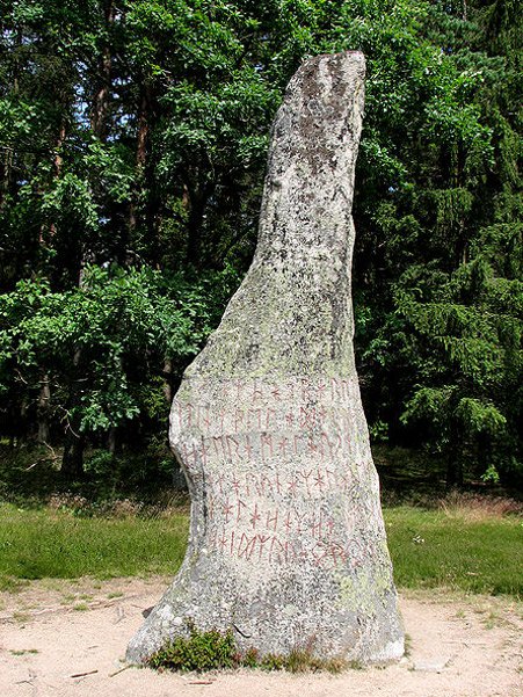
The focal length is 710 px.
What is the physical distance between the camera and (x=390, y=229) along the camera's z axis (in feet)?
59.7

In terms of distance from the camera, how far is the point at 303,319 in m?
6.08

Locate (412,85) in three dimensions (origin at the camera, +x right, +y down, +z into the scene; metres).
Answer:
(2.97, -5.19, 13.95)

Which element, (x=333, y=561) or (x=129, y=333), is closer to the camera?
(x=333, y=561)

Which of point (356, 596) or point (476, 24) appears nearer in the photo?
point (356, 596)

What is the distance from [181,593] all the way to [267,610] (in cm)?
71

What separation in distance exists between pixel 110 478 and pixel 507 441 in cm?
984

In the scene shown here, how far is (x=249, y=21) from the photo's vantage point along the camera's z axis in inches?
532

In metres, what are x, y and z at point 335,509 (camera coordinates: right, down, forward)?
(0.61, 1.32, 5.78)

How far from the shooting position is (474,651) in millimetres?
6211

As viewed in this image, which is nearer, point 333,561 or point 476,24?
point 333,561

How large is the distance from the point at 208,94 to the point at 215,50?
1.20 metres

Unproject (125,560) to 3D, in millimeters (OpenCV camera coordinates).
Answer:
(-1832, 2865, 9547)

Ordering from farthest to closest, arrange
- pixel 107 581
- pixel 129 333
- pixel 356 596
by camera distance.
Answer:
1. pixel 129 333
2. pixel 107 581
3. pixel 356 596

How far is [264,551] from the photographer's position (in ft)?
18.7

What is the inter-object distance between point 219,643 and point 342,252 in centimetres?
342

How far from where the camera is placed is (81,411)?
515 inches

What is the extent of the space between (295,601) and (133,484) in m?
12.2

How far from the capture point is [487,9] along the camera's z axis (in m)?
19.2

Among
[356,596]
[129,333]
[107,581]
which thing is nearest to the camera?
[356,596]

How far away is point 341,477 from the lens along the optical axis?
19.3ft

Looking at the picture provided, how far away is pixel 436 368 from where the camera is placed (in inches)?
674

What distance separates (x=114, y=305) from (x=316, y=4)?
22.9ft
